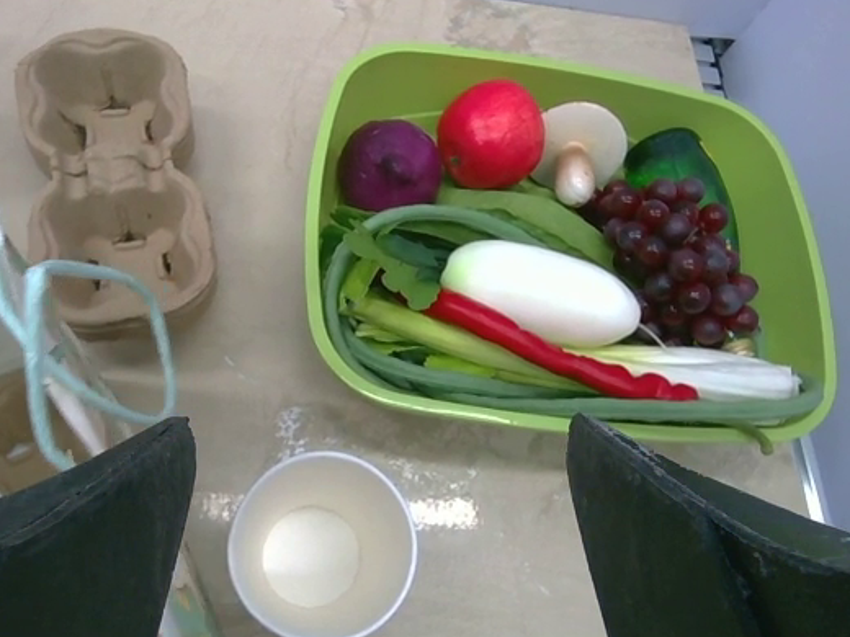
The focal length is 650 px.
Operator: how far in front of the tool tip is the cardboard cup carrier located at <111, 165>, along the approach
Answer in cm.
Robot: 26.1 cm or so.
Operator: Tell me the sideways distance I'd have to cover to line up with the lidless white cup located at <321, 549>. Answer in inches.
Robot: Should be 1.5 in to the left.
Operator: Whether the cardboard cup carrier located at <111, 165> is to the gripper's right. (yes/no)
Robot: no
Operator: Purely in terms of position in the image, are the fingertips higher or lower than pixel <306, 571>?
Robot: The fingertips are higher in the image.
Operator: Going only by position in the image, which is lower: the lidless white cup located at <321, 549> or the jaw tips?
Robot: The lidless white cup located at <321, 549> is lower in the image.
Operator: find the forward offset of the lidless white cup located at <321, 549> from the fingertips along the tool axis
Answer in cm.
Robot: Roughly 8.2 cm ahead of the tips.
